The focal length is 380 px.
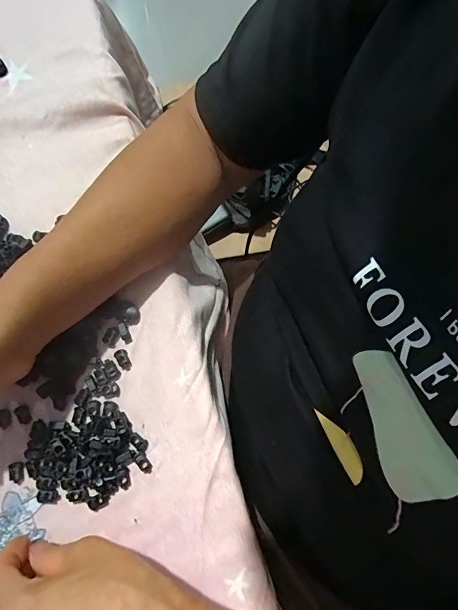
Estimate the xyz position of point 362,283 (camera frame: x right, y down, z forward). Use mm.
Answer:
(70, -11, 206)

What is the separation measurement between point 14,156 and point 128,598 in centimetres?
38.2

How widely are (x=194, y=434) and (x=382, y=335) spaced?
17.6cm

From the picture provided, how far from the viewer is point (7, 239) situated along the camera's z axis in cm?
35.0

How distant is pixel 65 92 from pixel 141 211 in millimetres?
180

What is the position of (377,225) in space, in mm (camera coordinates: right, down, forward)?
(78, -42, 207)

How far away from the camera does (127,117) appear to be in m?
0.384

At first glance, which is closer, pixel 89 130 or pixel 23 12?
pixel 89 130

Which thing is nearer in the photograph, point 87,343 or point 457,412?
point 457,412

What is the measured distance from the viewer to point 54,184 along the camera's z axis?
37.5cm

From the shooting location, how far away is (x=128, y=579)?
21.5 centimetres

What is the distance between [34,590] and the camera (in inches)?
8.19

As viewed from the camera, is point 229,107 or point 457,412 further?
point 229,107

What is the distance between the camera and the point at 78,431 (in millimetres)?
304

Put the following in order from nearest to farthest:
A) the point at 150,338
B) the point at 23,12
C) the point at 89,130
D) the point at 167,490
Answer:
the point at 167,490 < the point at 150,338 < the point at 89,130 < the point at 23,12

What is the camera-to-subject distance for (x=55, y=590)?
0.677ft

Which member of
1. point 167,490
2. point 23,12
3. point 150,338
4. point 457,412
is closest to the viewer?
point 457,412

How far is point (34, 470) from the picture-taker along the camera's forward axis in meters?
0.295

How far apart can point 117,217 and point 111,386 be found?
0.445 ft

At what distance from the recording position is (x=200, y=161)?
1.031ft

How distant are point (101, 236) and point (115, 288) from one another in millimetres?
45

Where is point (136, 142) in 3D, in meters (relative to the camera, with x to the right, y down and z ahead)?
(-0.074, -0.129, 0.314)

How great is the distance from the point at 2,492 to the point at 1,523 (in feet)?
0.076
